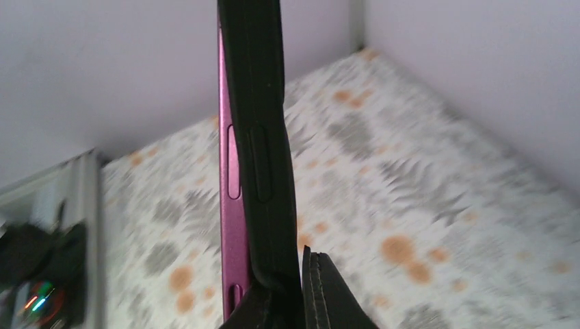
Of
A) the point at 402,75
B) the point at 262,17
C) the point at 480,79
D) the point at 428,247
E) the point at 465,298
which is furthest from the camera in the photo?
the point at 402,75

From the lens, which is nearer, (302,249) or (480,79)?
(302,249)

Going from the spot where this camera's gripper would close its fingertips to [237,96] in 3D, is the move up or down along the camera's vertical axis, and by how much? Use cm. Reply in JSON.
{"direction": "up", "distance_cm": 4.9}

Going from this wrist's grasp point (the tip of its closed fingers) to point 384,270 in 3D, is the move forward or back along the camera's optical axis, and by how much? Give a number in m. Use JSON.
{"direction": "forward", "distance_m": 0.324}

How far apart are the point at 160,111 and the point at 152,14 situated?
22.0cm

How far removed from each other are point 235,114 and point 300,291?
4.5cm

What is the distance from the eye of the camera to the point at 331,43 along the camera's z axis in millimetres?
766

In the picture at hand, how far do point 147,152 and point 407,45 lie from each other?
0.626 metres

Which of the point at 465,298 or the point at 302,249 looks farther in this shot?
the point at 302,249

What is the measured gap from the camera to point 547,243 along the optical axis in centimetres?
40.0

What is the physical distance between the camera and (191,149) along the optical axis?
0.646 m

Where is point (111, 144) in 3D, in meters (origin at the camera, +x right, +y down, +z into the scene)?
(-0.442, -0.056, 0.715)

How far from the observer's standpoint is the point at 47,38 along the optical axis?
20.61 inches

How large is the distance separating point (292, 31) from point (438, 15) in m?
0.323

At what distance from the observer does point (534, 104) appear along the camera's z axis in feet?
1.407

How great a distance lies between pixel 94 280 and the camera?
0.486 meters

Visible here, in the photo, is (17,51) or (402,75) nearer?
(17,51)

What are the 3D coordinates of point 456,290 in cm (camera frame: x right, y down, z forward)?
(21.9, 16.4, 38.6)

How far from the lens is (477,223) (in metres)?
0.434

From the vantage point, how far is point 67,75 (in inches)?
22.72

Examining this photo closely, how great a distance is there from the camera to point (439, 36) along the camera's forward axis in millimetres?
540

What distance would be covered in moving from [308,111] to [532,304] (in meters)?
0.490

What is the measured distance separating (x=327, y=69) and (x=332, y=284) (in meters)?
0.720

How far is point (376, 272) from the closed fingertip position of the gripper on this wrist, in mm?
365

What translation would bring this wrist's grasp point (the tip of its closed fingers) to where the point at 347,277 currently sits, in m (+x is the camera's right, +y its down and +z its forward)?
(0.079, 0.125, 0.329)

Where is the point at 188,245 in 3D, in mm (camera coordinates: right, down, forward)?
(-177, 135, 504)

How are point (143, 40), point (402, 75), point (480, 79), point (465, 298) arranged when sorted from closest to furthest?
point (465, 298) → point (480, 79) → point (143, 40) → point (402, 75)
